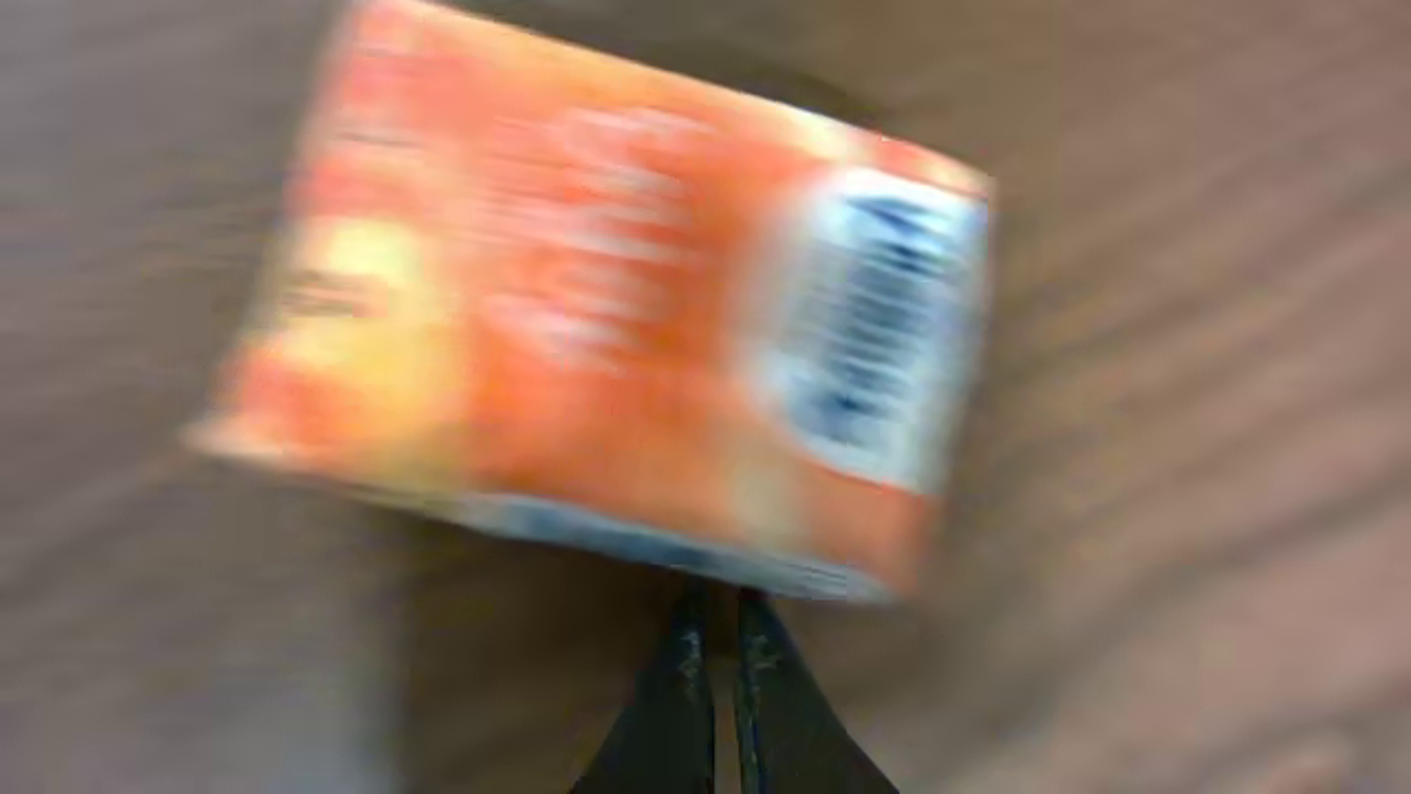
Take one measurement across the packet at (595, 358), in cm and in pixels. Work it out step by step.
Physical span ~ 5.1 cm
Edges: (542, 542), (677, 76)
Span in the image = sqrt((677 - 542)**2 + (542 - 76)**2) = 485 px
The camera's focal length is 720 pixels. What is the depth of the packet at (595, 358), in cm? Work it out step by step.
Depth = focal length * physical span / span in the image = 720 * 5.1 / 485 = 7.6 cm
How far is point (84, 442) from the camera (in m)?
0.090
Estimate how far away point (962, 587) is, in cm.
10.4
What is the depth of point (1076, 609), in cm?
10.5
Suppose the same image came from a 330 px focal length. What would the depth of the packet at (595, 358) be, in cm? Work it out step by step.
Depth = focal length * physical span / span in the image = 330 * 5.1 / 485 = 3.5 cm
